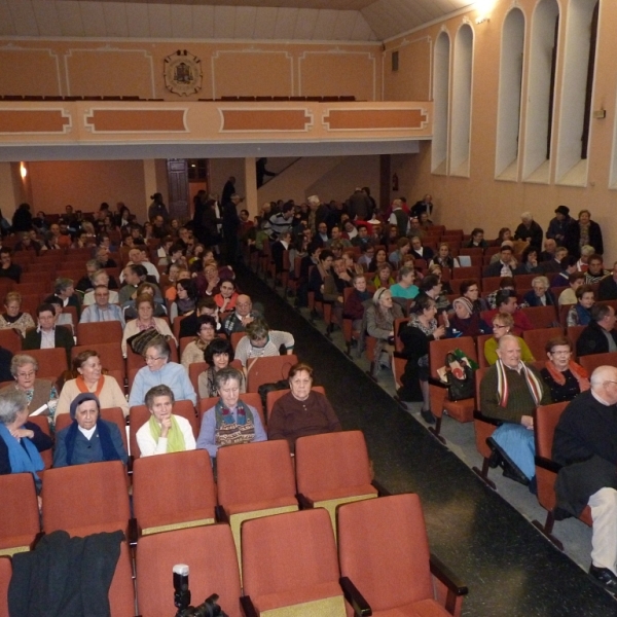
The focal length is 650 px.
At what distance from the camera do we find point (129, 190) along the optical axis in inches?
683

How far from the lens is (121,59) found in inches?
558

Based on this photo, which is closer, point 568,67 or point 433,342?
point 433,342

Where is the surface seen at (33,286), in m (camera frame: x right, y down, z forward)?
(-3.14, -0.25, 7.43)

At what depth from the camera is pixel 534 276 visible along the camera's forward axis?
743cm

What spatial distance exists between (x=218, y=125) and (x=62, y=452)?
935 cm

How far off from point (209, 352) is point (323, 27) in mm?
12331

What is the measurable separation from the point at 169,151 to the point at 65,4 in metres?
4.24

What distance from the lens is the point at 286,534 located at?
270 cm

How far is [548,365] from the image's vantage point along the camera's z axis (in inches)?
173

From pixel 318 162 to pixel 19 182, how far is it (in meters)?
7.12

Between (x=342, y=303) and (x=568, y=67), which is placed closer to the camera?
(x=342, y=303)

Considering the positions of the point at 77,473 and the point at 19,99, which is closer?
the point at 77,473

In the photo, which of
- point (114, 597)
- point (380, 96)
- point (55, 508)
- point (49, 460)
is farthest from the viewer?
point (380, 96)

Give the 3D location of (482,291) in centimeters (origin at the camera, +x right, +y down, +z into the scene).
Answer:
(197, -19, 735)

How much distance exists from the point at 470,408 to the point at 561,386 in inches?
25.7

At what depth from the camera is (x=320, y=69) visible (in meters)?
15.1

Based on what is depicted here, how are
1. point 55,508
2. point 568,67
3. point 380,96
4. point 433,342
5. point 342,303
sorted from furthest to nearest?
1. point 380,96
2. point 568,67
3. point 342,303
4. point 433,342
5. point 55,508

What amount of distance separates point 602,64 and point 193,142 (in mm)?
6782

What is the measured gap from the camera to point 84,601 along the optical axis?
2.37 metres

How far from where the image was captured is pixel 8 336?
5.45 metres

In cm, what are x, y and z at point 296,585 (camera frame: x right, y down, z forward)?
(-5, 114, 269)

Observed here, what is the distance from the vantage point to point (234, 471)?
11.1 ft
